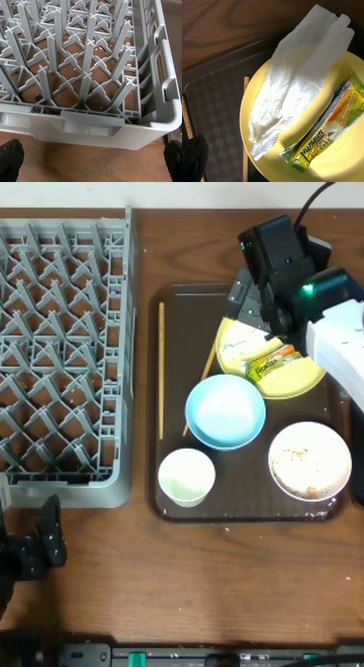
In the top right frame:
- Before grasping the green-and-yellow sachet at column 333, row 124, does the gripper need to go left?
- no
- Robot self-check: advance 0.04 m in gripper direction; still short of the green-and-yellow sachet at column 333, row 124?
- yes
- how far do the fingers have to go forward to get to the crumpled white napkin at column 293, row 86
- 111 mm
